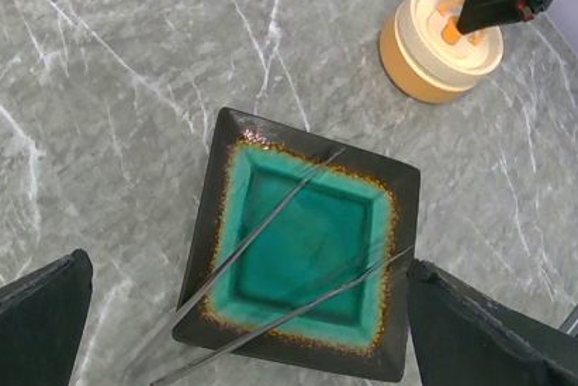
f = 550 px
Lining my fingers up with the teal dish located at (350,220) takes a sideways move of 8cm right.
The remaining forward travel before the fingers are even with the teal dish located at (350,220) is 24cm.
